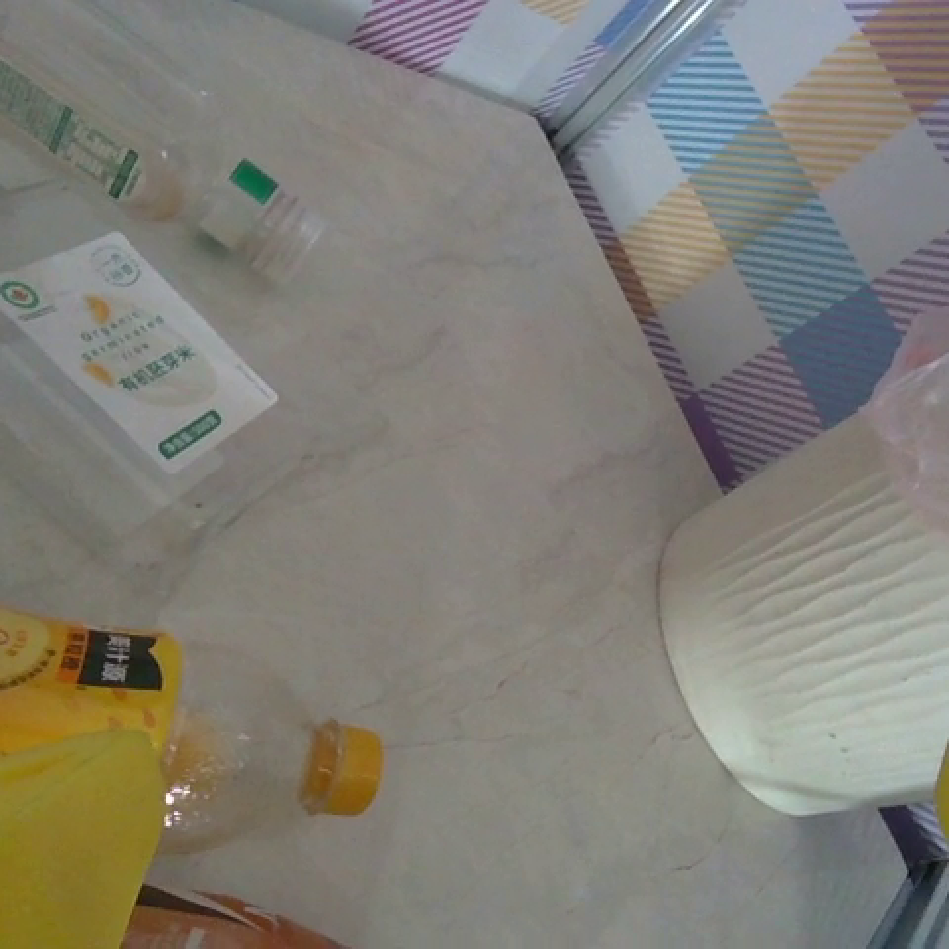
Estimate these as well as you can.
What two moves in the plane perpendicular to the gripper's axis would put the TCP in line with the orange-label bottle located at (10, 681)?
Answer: left by 138 mm; down by 62 mm
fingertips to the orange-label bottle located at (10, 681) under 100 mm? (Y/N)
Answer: N
